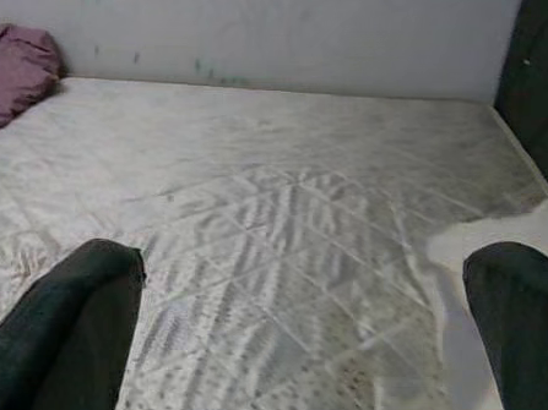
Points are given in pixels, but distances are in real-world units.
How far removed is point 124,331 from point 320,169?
3.122 feet

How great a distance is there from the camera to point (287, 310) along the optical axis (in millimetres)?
676

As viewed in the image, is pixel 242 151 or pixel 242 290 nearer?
pixel 242 290

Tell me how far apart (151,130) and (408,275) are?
71.7 cm

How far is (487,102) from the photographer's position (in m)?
1.36

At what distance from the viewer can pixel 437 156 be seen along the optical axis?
1092 millimetres

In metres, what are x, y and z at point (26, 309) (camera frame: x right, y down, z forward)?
(-0.035, 0.015, 0.069)

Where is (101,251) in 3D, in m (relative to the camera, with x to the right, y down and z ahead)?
(-0.031, 0.008, 0.088)

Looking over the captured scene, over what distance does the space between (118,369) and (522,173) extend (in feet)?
3.56

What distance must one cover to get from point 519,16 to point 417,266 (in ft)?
2.65

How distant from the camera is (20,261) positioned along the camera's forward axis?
0.76 meters

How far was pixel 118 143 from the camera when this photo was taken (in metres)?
1.12

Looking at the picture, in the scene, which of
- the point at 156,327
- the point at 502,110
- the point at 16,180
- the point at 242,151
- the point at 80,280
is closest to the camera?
the point at 80,280

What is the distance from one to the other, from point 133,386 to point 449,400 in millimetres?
359

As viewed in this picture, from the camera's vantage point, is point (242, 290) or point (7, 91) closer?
point (242, 290)

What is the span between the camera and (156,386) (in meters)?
0.56

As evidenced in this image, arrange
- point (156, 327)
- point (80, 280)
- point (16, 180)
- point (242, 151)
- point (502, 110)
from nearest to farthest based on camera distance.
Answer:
point (80, 280), point (156, 327), point (16, 180), point (242, 151), point (502, 110)

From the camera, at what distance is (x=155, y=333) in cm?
63.4

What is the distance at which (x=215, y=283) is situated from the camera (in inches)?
28.30

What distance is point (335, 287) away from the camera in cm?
72.2

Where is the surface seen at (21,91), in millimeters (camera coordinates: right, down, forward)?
(-656, -294, 1293)

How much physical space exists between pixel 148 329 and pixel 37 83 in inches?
37.86
